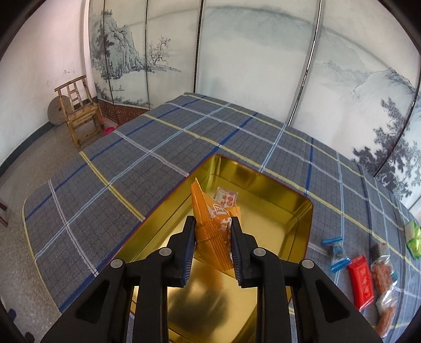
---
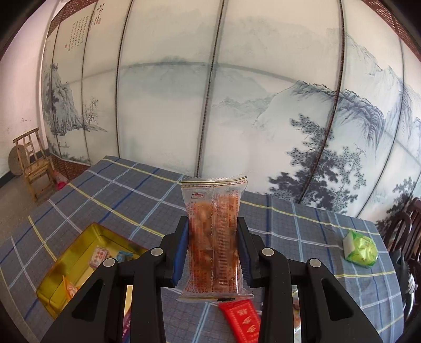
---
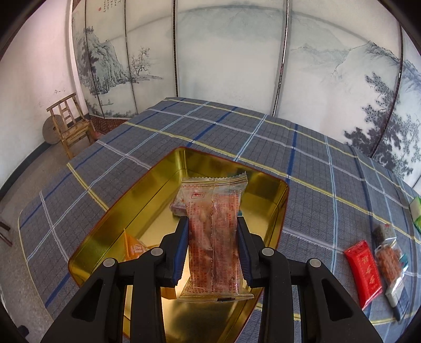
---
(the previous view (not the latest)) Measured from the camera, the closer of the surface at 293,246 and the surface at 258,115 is the surface at 293,246.
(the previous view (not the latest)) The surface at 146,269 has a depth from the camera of 61 millimetres.
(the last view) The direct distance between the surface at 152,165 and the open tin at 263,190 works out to 200 millimetres.
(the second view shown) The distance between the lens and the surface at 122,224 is 355 millimetres.
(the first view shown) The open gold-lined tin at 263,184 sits 242 millimetres from the camera.
